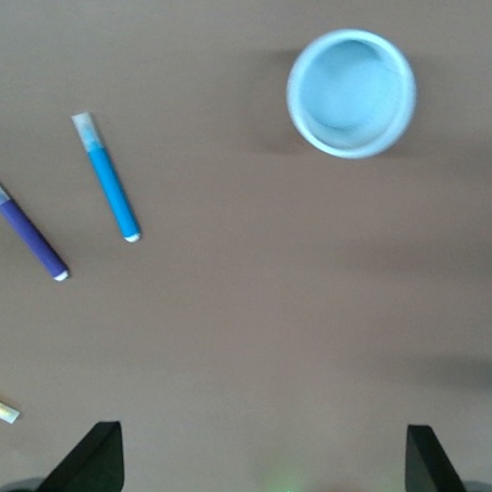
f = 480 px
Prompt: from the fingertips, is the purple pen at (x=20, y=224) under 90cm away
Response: yes

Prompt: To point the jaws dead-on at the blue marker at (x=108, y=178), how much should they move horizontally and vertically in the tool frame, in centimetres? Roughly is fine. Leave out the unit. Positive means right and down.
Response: (-18, -10)

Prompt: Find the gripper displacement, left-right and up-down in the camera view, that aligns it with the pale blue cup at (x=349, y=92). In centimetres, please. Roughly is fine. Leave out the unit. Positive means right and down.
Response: (6, -18)

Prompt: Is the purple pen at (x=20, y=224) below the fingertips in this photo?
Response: no

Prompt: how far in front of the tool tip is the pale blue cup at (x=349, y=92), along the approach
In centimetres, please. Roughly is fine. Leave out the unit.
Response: 30

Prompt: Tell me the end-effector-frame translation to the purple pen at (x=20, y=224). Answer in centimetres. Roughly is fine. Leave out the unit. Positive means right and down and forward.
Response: (-28, -6, 34)

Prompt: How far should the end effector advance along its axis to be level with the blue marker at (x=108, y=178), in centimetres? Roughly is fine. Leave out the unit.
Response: 33

